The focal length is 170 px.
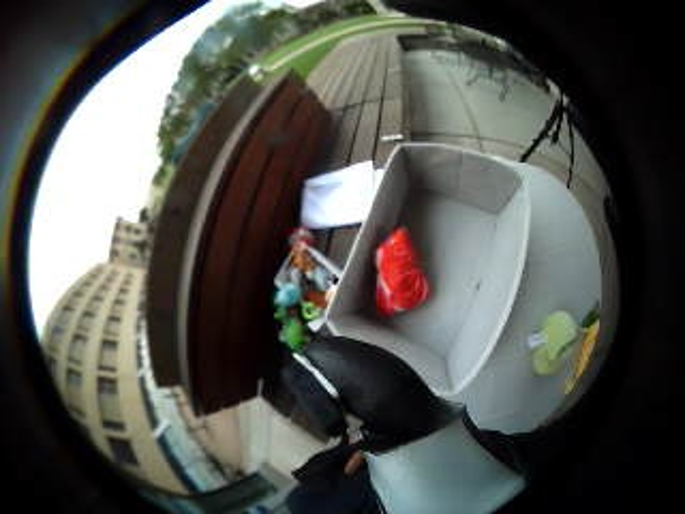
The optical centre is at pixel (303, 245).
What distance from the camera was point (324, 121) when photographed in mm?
1186

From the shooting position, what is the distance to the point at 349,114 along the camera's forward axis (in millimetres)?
1039

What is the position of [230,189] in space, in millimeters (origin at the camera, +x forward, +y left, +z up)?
(793, 385, 294)

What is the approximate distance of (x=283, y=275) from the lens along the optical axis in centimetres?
88.4

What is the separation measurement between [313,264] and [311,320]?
276 mm

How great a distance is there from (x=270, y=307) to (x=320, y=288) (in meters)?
0.392

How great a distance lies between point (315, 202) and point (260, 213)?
328 mm

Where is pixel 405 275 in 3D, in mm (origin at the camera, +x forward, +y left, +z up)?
(253, -172, -50)

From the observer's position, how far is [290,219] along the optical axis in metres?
1.048

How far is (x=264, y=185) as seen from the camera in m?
0.912

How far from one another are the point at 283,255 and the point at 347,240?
42.3 centimetres

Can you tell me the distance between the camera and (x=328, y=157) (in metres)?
1.034

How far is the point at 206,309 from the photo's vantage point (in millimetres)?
733

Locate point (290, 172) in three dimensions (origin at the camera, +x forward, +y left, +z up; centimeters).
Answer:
(101.9, 9.2, 47.8)

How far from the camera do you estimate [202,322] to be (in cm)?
71.3

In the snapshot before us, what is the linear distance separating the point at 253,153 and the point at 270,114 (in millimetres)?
324

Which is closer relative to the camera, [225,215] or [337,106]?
[225,215]

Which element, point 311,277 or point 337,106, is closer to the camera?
point 311,277

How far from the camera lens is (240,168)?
81.2 cm

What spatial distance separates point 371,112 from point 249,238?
1.207 meters

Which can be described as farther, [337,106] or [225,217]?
[337,106]
